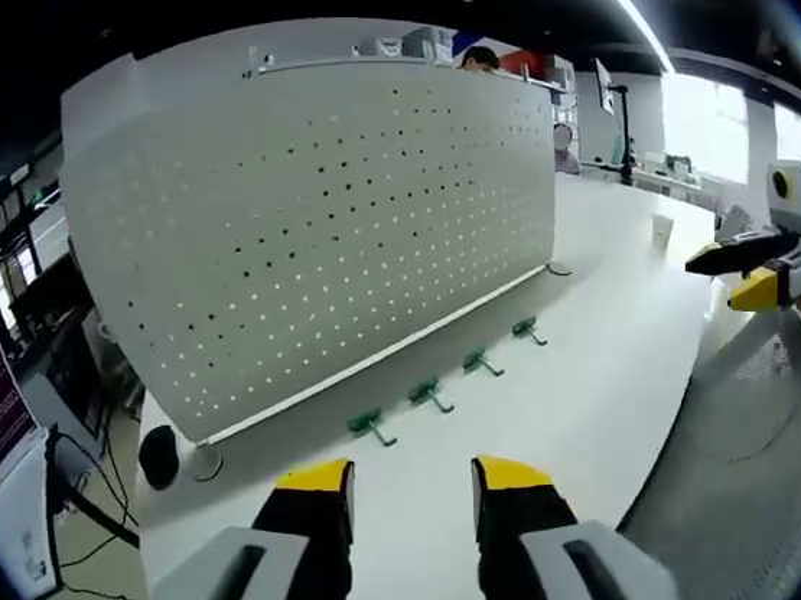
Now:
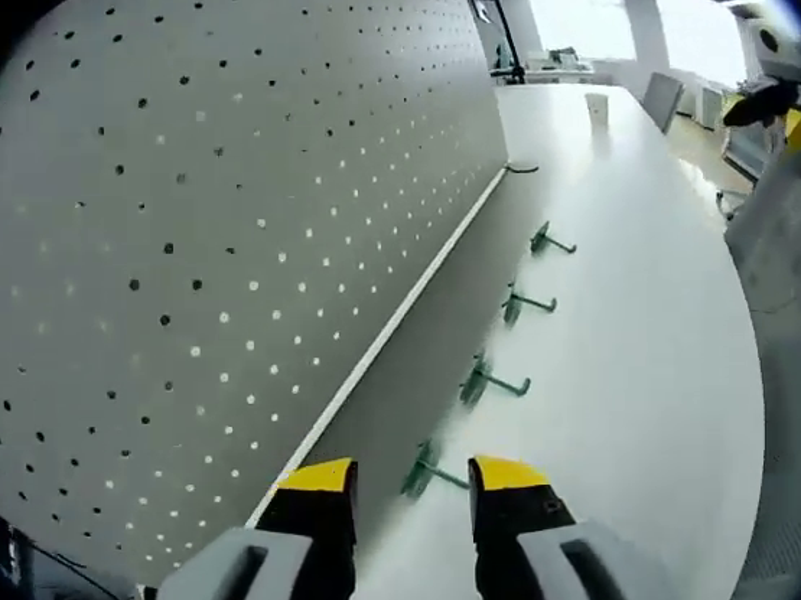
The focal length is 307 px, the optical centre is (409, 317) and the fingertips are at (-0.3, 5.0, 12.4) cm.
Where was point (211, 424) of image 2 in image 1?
[231, 363]
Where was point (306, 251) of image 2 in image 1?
[339, 288]
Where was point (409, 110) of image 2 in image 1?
[458, 194]
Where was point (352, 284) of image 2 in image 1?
[363, 319]
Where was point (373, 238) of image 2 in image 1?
[388, 295]
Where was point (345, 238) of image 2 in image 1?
[368, 290]
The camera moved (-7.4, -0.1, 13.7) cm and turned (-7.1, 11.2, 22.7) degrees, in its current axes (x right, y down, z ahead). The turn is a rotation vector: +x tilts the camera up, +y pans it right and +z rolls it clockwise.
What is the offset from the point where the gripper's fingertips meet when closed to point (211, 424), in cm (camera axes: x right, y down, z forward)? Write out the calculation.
Match in image 1: (231, 363)
Lens distortion: too large to triangulate
Depth by eye: about 14.7 cm
Right of the camera: about -11.8 cm
Down from the camera: about 6.4 cm
Offset = (right, down, depth) - fingertips = (-11.8, 6.4, 14.7) - (-0.3, 5.0, 12.4) = (-11.5, 1.4, 2.3) cm
Between the fingers? no
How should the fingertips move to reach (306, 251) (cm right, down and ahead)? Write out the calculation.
Match in image 1: (339, 288)
Lens distortion: too large to triangulate
Depth by eye: about 18.7 cm
Right of the camera: about -6.6 cm
Down from the camera: about -4.3 cm
Offset = (right, down, depth) - fingertips = (-6.6, -4.3, 18.7) - (-0.3, 5.0, 12.4) = (-6.3, -9.3, 6.3) cm
Between the fingers? no
